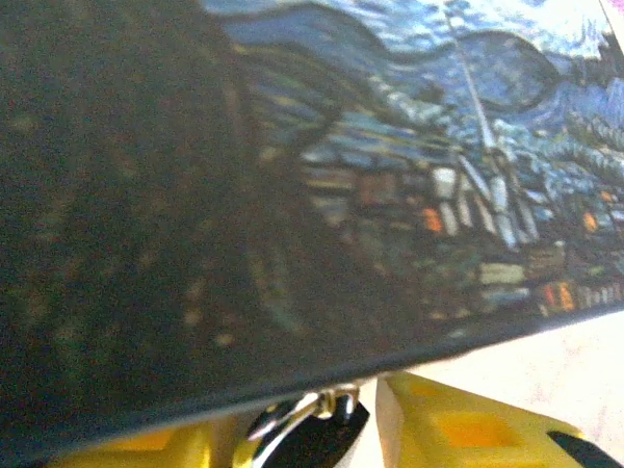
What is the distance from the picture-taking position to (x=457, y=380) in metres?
0.141

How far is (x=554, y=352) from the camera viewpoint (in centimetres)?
17.8

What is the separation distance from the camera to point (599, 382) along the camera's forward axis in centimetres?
18.8

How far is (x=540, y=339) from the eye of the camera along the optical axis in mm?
175

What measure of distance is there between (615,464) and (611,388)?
171 millimetres

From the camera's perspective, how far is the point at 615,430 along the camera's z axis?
7.18 inches

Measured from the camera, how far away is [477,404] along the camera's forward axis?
7.3 cm

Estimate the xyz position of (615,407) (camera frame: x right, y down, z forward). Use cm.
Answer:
(14.0, 8.0, 18.9)

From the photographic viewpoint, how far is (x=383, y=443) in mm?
89

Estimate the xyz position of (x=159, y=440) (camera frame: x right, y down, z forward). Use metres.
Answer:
(-0.024, 0.032, 0.062)

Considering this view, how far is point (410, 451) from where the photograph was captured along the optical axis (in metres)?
0.069

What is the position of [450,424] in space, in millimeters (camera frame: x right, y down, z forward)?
(24, 33, 70)

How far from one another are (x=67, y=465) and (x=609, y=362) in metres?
0.232

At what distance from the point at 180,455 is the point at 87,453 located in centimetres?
1.3

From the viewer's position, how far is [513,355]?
162mm

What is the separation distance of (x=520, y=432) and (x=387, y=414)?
0.090ft

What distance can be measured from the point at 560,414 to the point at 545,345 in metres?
0.027
